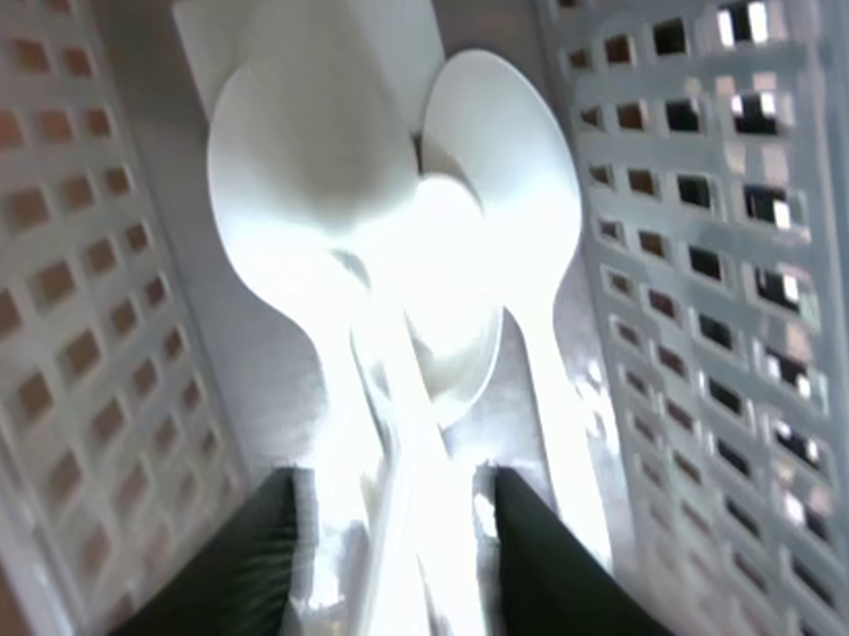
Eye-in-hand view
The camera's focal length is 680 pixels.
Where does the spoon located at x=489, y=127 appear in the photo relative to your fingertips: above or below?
Above
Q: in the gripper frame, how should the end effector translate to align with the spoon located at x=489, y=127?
Right 1.0 inches; up 1.1 inches
